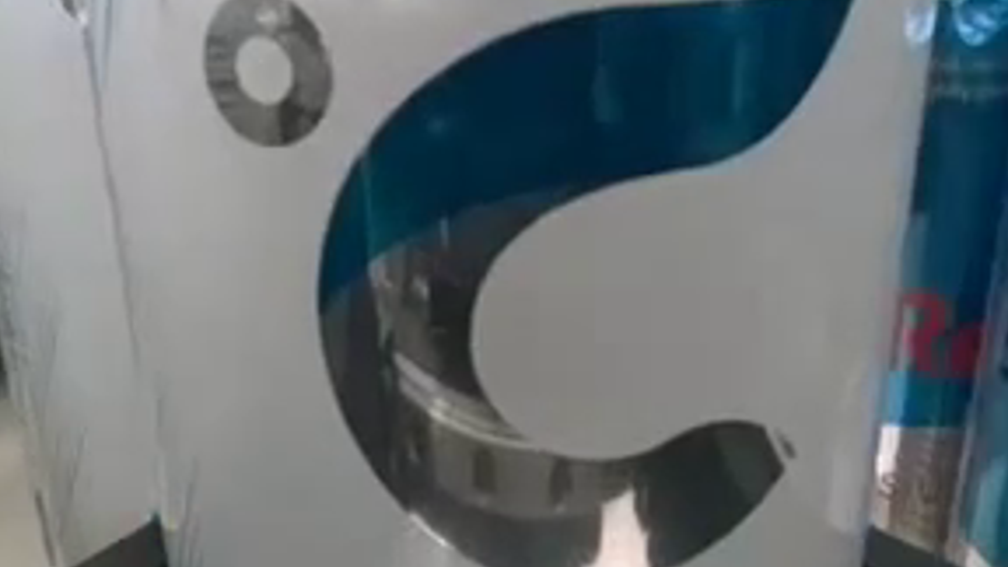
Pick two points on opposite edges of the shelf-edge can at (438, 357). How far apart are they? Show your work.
Physical size ~ 5.1 cm
Opposite edges: (134, 357), (890, 357)
Size in the image = 890 - 134 = 756 px
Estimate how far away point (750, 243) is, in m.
0.065
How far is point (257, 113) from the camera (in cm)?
6.3
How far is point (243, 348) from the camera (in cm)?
7.0
